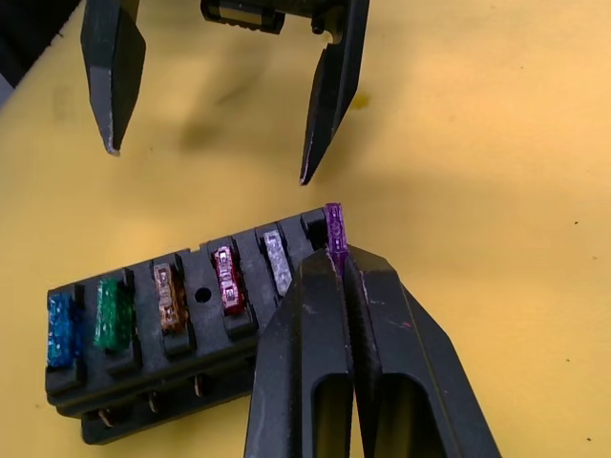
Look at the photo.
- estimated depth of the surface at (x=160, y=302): 10.9 cm
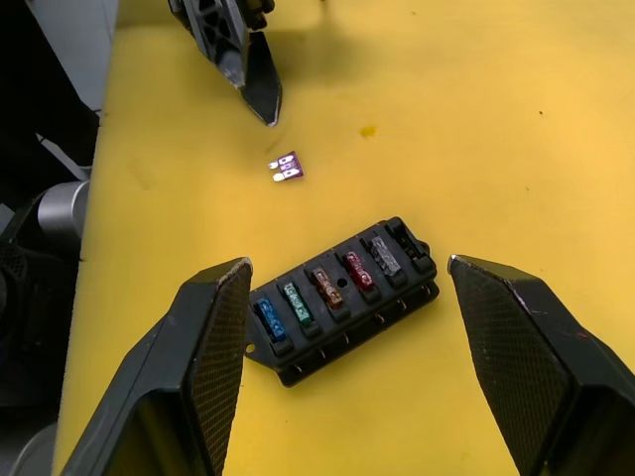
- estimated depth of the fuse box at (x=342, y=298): 18.5 cm
